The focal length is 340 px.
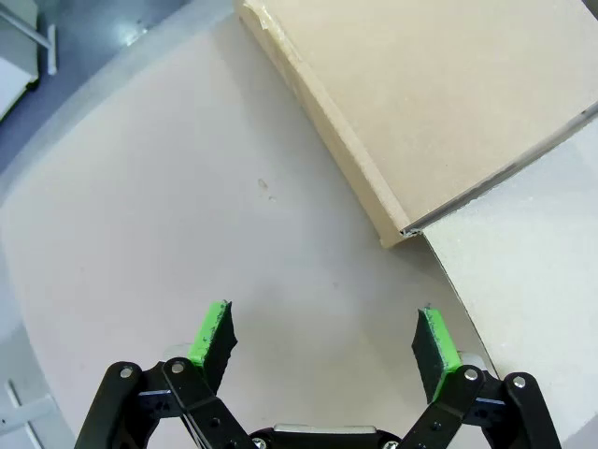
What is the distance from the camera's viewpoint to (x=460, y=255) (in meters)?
0.122

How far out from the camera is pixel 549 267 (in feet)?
0.381

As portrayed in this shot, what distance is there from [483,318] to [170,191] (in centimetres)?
24.3

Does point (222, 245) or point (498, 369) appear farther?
point (222, 245)

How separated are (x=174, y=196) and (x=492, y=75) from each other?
24.0cm

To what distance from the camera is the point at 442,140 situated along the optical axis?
0.120m

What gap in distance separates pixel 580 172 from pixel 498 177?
5.6 cm

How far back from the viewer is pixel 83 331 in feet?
0.888

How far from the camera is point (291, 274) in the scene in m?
0.244

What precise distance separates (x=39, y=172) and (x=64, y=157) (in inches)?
1.77

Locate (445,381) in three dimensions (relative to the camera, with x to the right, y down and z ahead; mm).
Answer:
(48, 50, 97)

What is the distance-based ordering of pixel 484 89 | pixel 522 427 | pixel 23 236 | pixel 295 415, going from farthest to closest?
1. pixel 23 236
2. pixel 295 415
3. pixel 484 89
4. pixel 522 427

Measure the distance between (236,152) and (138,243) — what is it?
0.374 feet

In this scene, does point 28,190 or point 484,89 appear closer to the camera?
point 484,89

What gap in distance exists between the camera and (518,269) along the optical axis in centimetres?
11.8

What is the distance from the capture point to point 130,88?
28.7 centimetres

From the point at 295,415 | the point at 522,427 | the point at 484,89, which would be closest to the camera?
the point at 522,427

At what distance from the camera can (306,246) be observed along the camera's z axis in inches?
9.60

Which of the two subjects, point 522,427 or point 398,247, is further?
point 398,247

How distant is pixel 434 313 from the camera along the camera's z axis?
0.414ft

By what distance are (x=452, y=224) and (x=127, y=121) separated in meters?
0.292

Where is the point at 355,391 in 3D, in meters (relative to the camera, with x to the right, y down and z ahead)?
(0.041, 0.119, 0.228)

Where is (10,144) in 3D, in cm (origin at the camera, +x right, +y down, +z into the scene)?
(-162.3, -47.8, 136.9)
